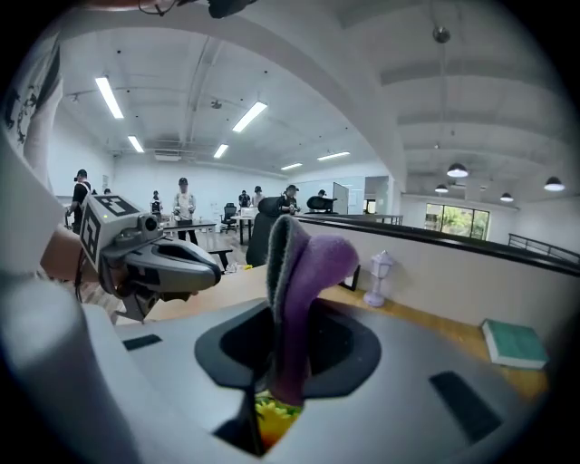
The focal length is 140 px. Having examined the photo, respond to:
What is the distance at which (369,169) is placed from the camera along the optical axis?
13.254 ft

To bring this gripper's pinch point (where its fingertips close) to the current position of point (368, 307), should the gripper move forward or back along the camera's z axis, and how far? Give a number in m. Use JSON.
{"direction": "forward", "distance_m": 0.278}

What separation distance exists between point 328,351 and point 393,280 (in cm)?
48.3

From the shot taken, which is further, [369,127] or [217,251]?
[369,127]

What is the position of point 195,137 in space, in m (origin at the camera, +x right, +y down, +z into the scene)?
(-3.244, -3.197, 3.605)

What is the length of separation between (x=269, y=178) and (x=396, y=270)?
20.480 feet

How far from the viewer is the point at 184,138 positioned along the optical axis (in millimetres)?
3516

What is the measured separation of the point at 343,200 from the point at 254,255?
127.56 inches

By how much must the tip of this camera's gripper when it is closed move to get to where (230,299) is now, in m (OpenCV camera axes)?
(-0.193, 0.183, 0.307)

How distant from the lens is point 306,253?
0.302 feet

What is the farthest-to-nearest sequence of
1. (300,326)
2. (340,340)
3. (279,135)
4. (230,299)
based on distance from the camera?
(279,135) > (230,299) > (300,326) > (340,340)

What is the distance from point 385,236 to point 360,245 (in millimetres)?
100

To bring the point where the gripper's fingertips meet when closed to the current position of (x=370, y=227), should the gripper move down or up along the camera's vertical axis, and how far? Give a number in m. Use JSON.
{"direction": "up", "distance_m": 0.065}

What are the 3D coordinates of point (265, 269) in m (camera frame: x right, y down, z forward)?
(-0.123, 0.198, 0.663)

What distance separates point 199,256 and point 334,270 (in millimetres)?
142

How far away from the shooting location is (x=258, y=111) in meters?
1.97

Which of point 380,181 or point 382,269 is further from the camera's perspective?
point 380,181

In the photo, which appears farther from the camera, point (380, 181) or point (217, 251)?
point (380, 181)

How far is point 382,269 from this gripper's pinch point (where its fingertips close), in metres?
0.40

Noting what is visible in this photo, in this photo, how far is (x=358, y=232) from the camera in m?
0.49

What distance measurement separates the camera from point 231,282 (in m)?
0.52

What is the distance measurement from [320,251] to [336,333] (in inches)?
2.04

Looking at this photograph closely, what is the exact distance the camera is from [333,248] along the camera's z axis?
93 millimetres

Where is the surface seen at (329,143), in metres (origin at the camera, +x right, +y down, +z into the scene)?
(1.371, -2.982, 4.152)

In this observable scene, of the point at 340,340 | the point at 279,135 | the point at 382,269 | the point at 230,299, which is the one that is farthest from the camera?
the point at 279,135

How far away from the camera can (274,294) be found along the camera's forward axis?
0.285 feet

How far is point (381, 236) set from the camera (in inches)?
16.64
